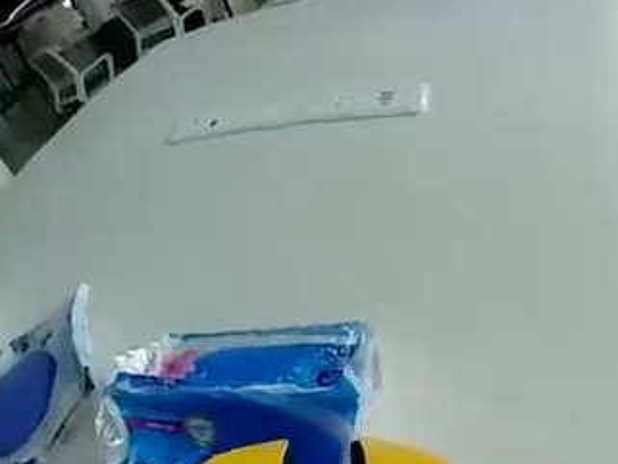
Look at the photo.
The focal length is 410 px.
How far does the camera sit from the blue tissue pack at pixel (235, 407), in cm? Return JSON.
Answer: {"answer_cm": 16.7}
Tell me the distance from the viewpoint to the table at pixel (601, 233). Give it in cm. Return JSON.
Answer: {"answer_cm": 20.1}
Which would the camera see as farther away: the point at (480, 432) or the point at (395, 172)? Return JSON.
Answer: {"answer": "point at (395, 172)"}
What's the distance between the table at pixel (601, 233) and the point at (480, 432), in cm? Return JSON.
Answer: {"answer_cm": 14.3}
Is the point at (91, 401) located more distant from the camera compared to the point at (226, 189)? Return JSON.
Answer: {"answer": false}
